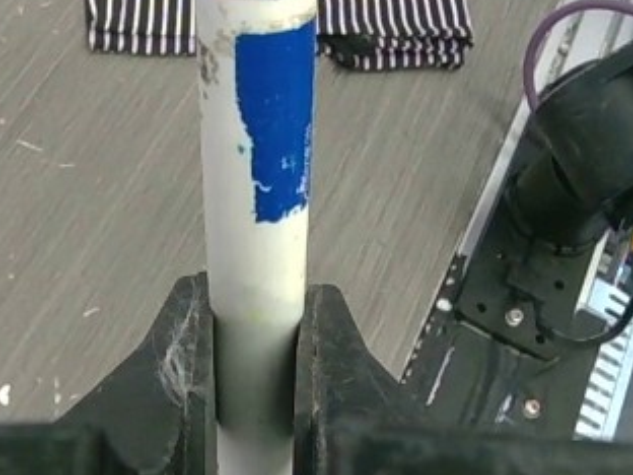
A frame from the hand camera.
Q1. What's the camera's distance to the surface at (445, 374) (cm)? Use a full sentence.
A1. The surface at (445, 374) lies at roughly 48.4 centimetres from the camera.

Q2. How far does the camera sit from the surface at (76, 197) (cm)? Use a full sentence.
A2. The surface at (76, 197) lies at roughly 47.3 centimetres from the camera.

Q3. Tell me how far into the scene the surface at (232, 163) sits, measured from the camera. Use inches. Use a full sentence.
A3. Relative to the camera, the surface at (232, 163) sits at a depth of 4.0 inches.

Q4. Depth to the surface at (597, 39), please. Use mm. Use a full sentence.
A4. From where the picture was taken, the surface at (597, 39) is about 607 millimetres away.

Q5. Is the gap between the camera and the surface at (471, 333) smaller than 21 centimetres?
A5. No.

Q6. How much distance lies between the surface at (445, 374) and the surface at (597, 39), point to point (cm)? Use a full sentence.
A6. distance from the surface at (445, 374) to the surface at (597, 39) is roughly 29.4 centimetres

